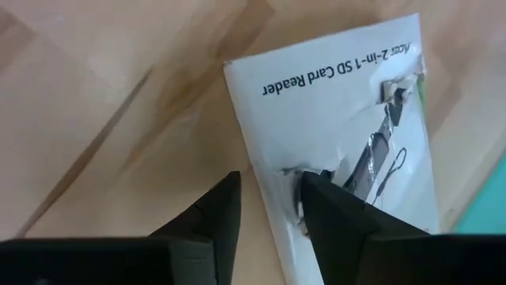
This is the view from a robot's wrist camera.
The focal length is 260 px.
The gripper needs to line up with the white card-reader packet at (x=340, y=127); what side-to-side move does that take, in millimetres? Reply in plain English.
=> I need to move sideways to line up with the white card-reader packet at (x=340, y=127), and the move is 25mm right.
